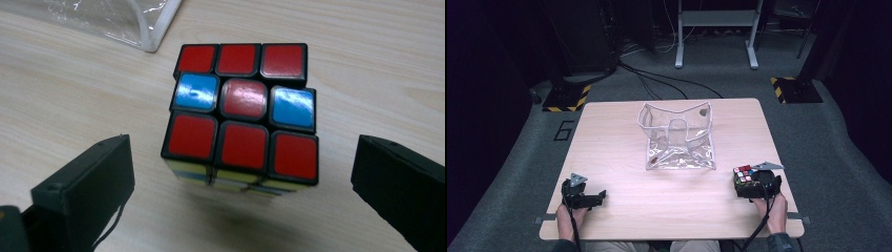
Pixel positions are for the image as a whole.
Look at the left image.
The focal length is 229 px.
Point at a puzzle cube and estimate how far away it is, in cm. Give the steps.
Pixel: (241, 112)
Endpoints: (170, 119), (315, 119)
Apparent span = 315 - 170 = 145 px
Physical span ≈ 5.4 cm
Distance = focal length × physical span / apparent span = 229 × 5.4 / 145 = 8.5 cm
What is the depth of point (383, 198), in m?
0.074
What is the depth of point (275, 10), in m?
0.191
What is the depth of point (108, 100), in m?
0.162
